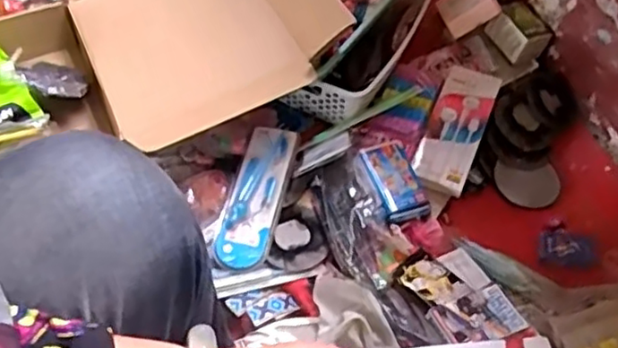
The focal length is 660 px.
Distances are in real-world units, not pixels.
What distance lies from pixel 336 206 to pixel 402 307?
0.15 meters

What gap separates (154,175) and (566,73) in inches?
31.18

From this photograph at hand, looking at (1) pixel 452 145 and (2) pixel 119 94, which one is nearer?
(1) pixel 452 145

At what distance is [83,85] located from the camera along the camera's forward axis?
0.92 metres

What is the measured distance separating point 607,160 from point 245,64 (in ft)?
1.80

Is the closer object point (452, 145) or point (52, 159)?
point (52, 159)

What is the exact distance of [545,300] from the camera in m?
0.81

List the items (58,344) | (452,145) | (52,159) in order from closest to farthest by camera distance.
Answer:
1. (58,344)
2. (52,159)
3. (452,145)

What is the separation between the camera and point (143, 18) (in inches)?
40.21

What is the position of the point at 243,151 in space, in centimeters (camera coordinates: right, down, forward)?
(-9.0, -3.1, 89.7)

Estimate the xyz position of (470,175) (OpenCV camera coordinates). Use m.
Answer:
(0.225, 0.002, 0.910)

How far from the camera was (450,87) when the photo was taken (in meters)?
0.96

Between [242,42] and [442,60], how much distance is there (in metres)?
0.31

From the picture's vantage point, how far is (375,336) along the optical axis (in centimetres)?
73.4

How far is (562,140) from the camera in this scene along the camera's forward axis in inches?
37.44

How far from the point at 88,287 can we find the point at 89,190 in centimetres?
5.2

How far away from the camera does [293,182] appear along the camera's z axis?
0.86 meters

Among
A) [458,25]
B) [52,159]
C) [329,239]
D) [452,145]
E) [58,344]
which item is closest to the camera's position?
[58,344]

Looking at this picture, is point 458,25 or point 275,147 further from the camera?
point 458,25

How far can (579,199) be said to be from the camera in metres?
0.91

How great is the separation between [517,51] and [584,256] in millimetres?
322

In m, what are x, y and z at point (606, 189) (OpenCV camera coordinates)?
(0.421, 0.022, 0.926)

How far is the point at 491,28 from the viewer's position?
0.99 meters
